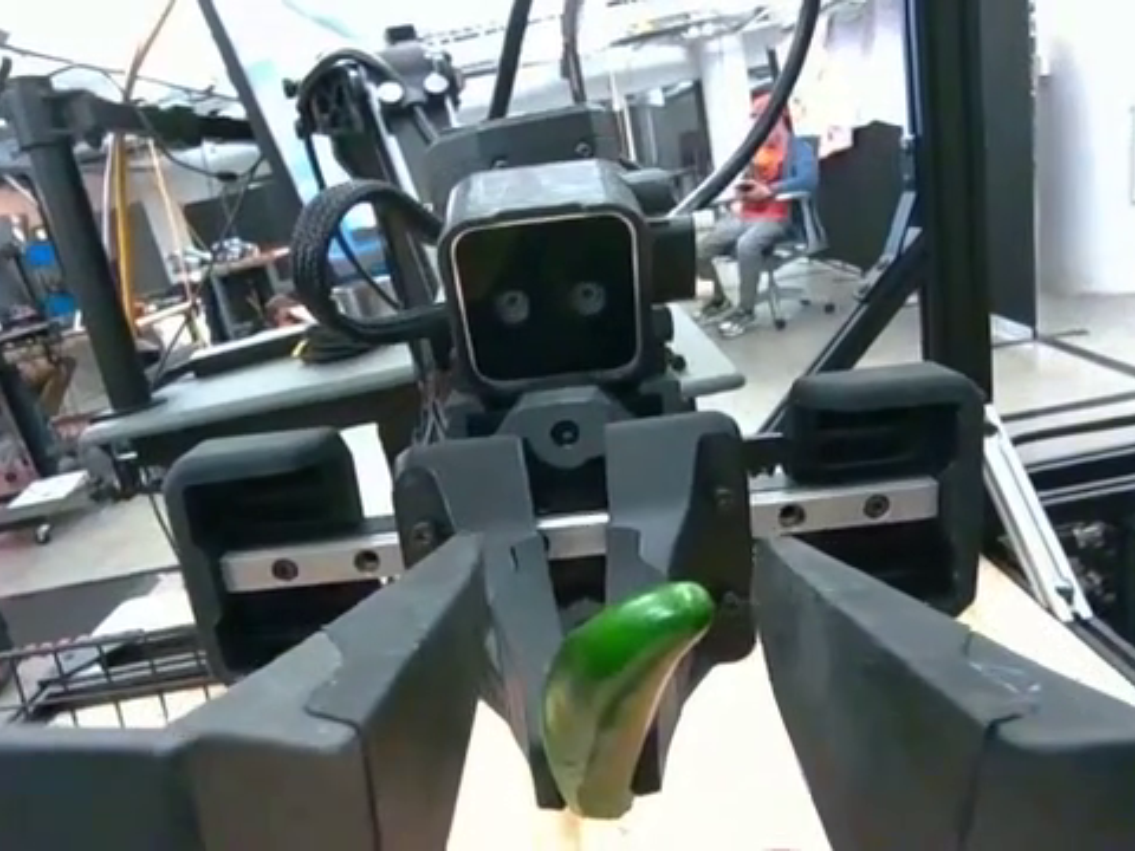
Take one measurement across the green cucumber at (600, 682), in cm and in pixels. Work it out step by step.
Physical size ≈ 1.4 cm
Opposite edges: (552, 662), (656, 707)
Apparent size = √((656 - 552)² + (707 - 662)²) = 113 px
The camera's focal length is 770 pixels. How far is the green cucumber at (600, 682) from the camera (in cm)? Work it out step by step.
Depth = focal length · physical size / apparent size = 770 · 1.4 / 113 = 9.5 cm
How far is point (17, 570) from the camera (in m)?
3.180
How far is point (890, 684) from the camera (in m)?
0.071
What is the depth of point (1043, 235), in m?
3.536
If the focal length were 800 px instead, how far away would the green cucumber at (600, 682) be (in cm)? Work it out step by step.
Depth = focal length · physical size / apparent size = 800 · 1.4 / 113 = 9.9 cm
